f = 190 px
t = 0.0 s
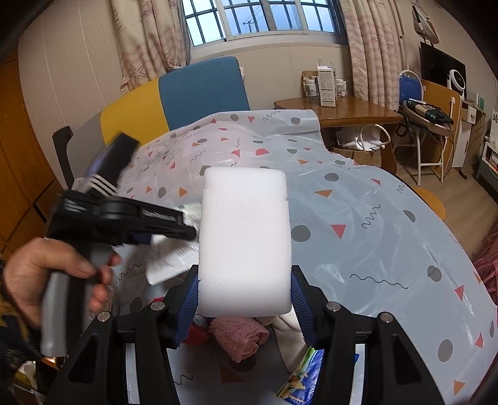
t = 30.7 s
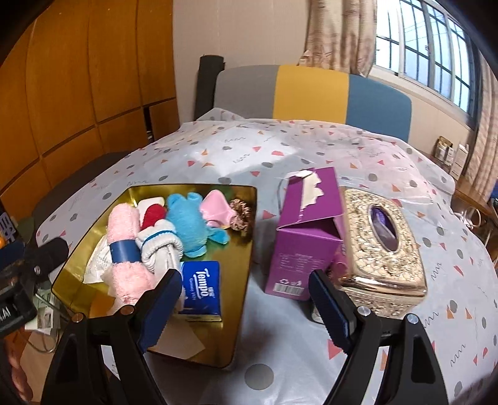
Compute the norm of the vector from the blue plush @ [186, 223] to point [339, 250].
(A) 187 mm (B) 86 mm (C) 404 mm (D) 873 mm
A
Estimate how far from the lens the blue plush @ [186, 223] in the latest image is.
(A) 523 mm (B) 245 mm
B
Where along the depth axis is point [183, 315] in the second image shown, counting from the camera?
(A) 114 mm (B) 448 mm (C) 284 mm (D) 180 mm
D
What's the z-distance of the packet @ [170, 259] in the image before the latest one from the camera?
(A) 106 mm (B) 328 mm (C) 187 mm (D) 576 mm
C
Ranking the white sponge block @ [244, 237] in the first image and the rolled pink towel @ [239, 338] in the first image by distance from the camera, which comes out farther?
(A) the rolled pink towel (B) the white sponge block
A
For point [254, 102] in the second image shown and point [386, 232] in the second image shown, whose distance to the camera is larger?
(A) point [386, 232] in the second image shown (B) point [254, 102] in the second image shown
B
